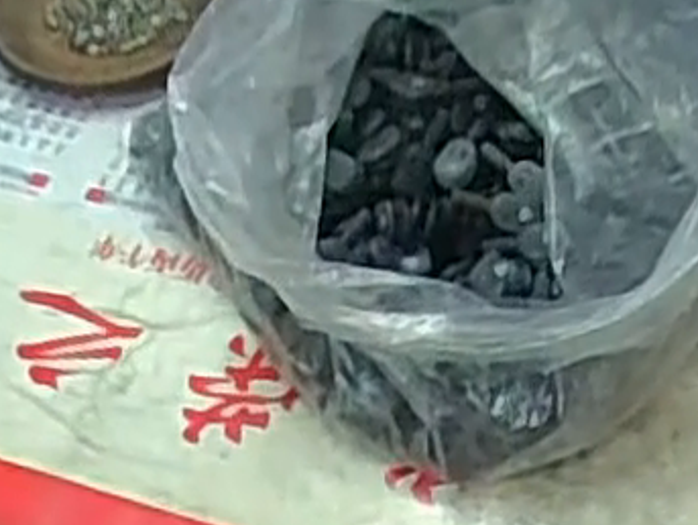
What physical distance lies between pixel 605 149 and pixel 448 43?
9.2 centimetres

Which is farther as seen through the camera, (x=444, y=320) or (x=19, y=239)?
(x=19, y=239)

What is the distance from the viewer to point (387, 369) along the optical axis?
19.43 inches

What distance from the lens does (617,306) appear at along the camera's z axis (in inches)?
18.88

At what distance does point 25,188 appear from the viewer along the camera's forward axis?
0.629 m

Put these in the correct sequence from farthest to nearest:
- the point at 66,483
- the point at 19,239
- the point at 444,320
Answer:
the point at 19,239 → the point at 66,483 → the point at 444,320

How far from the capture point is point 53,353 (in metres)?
0.569

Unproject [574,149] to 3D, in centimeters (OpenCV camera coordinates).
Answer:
(8.2, -4.1, 51.2)

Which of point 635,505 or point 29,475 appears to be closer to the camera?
point 635,505

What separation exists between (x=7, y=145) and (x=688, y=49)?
305 mm

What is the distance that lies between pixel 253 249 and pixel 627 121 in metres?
0.146

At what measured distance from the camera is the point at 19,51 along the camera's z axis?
0.661 meters

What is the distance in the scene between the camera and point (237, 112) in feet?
1.678

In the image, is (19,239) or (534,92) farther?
(19,239)

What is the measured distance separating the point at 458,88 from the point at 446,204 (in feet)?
0.159

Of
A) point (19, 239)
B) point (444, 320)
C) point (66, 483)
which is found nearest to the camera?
point (444, 320)

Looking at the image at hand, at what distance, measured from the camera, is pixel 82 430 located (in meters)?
0.542

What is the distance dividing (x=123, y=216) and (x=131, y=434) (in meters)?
0.110

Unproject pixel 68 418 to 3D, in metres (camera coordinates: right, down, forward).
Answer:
(-0.107, 0.060, 0.548)

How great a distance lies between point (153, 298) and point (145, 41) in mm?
148

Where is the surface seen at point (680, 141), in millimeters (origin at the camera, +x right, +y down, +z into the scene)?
(123, -45, 518)

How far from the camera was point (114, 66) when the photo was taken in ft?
2.157

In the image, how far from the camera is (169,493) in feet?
1.703
